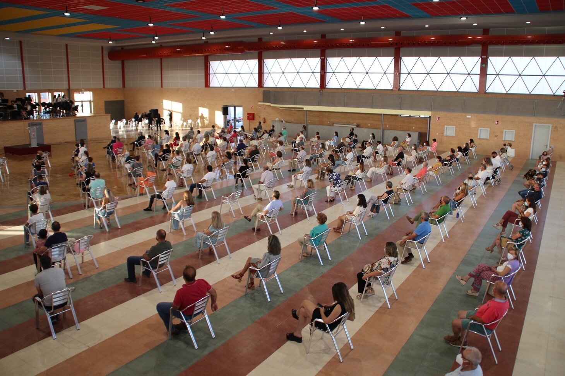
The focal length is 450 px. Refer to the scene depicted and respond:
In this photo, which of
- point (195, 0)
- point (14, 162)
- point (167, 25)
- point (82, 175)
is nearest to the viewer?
point (82, 175)

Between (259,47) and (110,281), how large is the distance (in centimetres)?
2681

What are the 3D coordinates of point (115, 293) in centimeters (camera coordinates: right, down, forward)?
(-331, 209, 895)

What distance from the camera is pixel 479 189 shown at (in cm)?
1770

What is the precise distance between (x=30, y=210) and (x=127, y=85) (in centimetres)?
3549

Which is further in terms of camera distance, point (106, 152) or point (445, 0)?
point (106, 152)

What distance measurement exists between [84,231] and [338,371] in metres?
8.74

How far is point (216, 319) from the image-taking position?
803 centimetres

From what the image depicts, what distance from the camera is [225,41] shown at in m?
35.3

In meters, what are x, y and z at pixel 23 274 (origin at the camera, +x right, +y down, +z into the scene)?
(-5.61, 1.89, 9.76)

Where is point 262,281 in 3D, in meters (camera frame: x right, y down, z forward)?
(-0.40, 1.86, 8.94)

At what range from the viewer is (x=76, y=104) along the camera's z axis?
3800 cm

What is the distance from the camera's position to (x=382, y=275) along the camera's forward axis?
27.2 ft

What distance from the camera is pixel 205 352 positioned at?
7.05 meters

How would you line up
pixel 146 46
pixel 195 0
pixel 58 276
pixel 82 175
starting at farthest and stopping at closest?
1. pixel 146 46
2. pixel 195 0
3. pixel 82 175
4. pixel 58 276

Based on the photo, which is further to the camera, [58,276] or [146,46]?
[146,46]

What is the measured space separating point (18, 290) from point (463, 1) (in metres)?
18.8

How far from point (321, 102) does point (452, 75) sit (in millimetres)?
8834

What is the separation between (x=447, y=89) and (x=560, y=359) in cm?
2398

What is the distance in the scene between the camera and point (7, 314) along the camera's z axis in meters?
8.16

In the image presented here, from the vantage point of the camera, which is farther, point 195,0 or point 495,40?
point 495,40

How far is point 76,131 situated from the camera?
101 ft

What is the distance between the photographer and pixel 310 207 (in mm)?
14805
